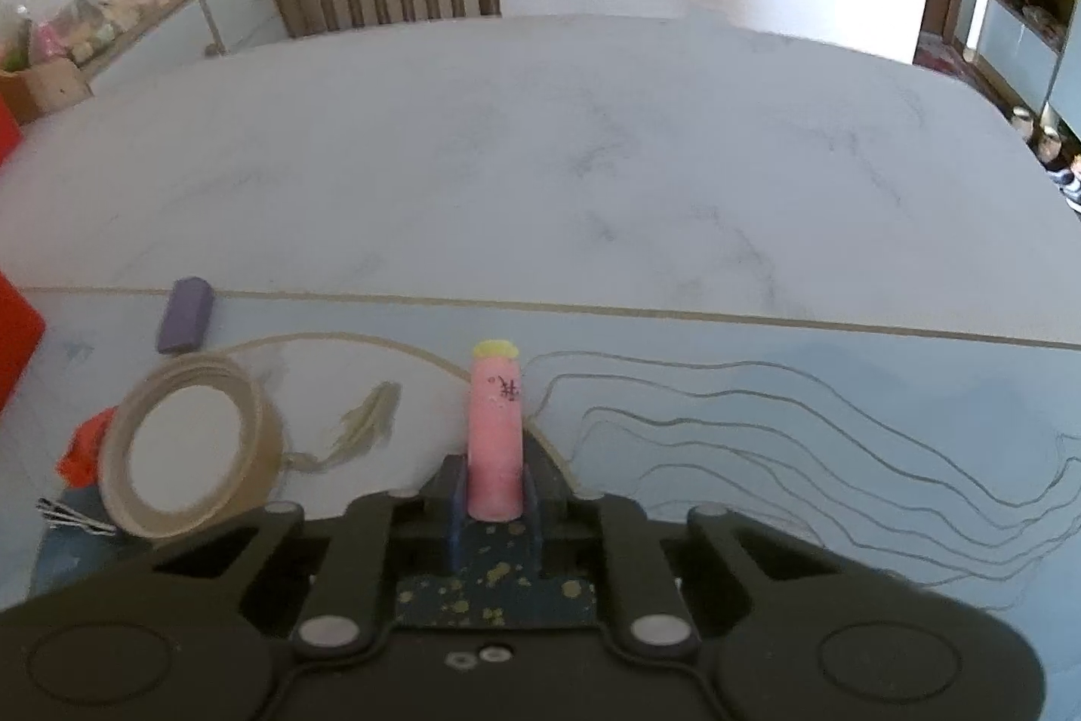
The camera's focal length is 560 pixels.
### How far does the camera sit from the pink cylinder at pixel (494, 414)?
Depth: 15.3 cm.

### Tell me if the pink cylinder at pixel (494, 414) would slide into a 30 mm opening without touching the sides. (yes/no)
Yes.

